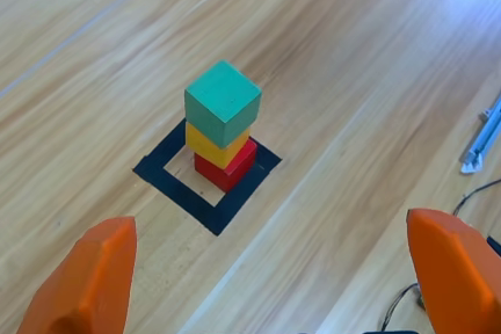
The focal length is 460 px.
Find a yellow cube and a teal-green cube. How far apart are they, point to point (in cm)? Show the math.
Yellow cube: at (220, 157), depth: about 37.7 cm
Teal-green cube: at (220, 101), depth: about 33.0 cm
Difference in the image plane: about 3.6 cm
Depth difference = 37.7 - 33.0 = 4.7 cm
Distance = sqrt(difference in the image plane^2 + depth difference^2) = sqrt(3.6^2 + 4.7^2) = 5.9 cm
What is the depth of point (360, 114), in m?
0.477
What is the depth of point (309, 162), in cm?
44.9
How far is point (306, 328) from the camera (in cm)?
38.9
